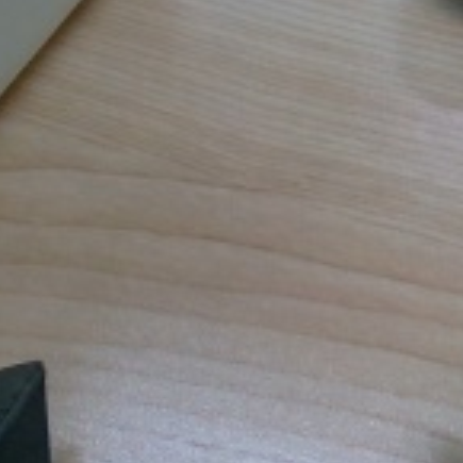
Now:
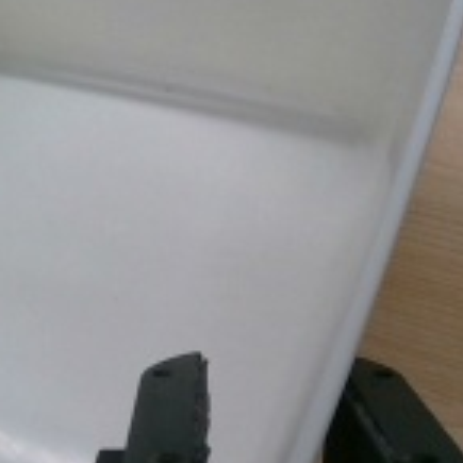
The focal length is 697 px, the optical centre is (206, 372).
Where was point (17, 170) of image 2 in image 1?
out of view
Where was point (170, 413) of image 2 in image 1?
on the gripper
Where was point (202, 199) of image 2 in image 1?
out of view
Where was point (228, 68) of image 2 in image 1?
out of view
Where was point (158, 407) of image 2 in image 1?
on the gripper
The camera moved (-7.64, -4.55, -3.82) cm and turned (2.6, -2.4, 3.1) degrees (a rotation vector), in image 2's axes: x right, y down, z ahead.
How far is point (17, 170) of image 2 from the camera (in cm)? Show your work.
Same point in image 1: out of view, so can't triangulate
Depth ≈ 23.8 cm
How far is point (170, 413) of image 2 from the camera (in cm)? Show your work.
Same point in image 1: it moves with the camera, so can't triangulate
Depth ≈ 8.7 cm
